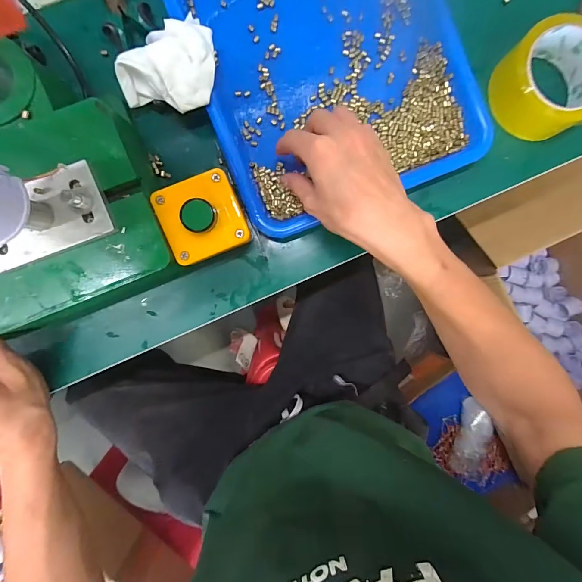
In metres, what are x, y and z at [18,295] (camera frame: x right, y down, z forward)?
(-0.223, 0.003, 0.284)

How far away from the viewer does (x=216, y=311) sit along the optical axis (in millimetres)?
347

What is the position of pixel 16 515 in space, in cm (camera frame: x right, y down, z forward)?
(-24.5, 19.9, 32.0)

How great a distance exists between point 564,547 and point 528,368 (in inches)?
4.51

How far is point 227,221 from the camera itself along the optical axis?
28.8cm

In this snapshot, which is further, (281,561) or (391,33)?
(391,33)

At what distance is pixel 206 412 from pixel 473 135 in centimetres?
53.0

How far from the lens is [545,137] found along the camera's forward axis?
329mm

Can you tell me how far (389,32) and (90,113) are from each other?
30.4cm

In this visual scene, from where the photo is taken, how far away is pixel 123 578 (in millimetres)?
537

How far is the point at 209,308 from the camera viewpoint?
34.7cm

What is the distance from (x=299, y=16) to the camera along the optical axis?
1.048ft

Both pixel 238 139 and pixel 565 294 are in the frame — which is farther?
pixel 565 294

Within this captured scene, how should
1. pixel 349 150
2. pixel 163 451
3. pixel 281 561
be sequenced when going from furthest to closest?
pixel 163 451 > pixel 281 561 > pixel 349 150

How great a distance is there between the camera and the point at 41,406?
330 mm

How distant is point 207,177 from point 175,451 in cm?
43.1

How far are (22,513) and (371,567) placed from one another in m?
0.308

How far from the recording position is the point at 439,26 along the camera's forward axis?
317 mm

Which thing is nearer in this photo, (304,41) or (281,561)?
(281,561)

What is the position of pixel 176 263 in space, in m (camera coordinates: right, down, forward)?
(-0.100, -0.025, 0.295)

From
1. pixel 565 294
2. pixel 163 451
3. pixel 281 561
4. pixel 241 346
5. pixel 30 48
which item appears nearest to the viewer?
pixel 281 561

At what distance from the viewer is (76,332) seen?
0.351 m

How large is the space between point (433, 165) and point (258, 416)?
0.431 metres
